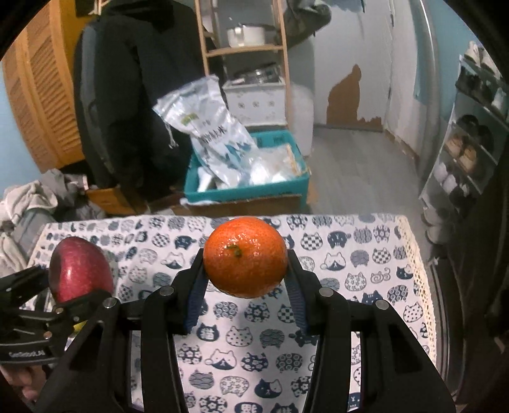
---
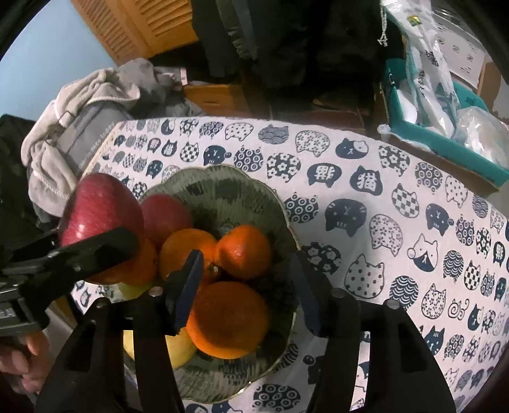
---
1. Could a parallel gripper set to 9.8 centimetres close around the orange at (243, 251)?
Yes
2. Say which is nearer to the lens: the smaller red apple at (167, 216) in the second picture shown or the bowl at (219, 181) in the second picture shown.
The smaller red apple
